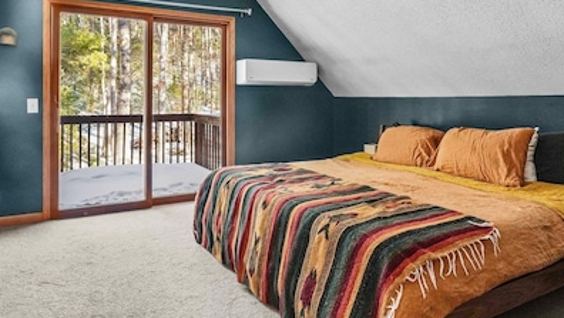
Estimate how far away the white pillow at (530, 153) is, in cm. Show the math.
Edge pixels: (532, 128), (530, 183)
Real size ≈ 37.7 cm
Size in pixels = √((532 - 530)² + (183 - 128)²) = 55 px
Focal length ≈ 410 px
Distance = focal length × real size / size in pixels = 410 × 37.7 / 55 = 281.0 cm
